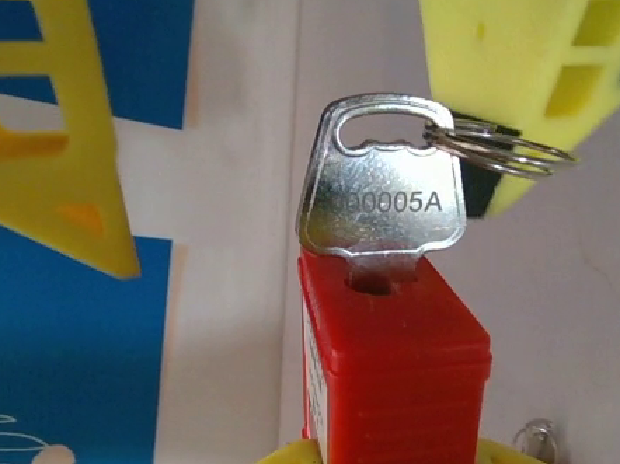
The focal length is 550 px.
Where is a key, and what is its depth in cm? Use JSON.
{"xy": [380, 203], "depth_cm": 7.7}
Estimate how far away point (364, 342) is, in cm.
6.4
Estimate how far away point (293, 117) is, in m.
0.669
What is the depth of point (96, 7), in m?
0.585
